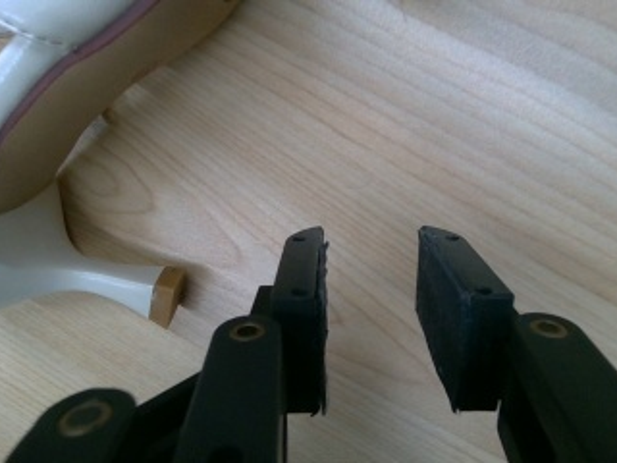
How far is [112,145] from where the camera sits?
15.0 centimetres

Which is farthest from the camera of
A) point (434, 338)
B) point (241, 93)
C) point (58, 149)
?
point (241, 93)

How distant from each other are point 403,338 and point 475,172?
0.06 m

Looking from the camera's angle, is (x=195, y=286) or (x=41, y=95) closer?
(x=41, y=95)

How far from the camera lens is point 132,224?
0.15 metres

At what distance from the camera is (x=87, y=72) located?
0.10m

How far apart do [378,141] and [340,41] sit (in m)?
0.04

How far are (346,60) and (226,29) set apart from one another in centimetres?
4.2

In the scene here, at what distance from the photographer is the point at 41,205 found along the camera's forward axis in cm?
13.3

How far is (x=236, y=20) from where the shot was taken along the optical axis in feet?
0.47

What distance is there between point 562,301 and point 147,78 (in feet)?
0.53

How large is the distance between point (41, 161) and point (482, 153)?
131 mm

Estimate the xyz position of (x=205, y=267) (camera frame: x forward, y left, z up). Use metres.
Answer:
(0.149, 0.036, -0.012)

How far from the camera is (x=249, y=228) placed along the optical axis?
0.481ft

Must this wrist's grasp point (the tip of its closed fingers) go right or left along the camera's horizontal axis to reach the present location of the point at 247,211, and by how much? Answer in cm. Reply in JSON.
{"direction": "left", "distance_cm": 3.7}

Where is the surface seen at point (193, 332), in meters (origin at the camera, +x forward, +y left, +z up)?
(0.152, 0.040, -0.036)

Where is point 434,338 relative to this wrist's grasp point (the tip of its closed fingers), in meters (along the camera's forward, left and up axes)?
(-0.022, -0.011, -0.017)

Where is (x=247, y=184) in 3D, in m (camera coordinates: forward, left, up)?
(0.145, 0.021, 0.016)

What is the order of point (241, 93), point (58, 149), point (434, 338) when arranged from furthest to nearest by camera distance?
1. point (241, 93)
2. point (58, 149)
3. point (434, 338)

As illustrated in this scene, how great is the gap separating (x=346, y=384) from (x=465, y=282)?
0.286ft

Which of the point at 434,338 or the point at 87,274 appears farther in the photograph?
the point at 87,274

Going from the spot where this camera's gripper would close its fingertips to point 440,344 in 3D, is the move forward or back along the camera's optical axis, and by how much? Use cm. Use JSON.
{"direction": "back", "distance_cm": 2.6}

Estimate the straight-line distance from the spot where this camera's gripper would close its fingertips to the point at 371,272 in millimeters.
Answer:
32

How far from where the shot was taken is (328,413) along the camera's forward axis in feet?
0.49

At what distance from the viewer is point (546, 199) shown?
0.13 metres

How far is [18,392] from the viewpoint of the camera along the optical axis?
0.16 meters

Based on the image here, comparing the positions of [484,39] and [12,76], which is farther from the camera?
[484,39]
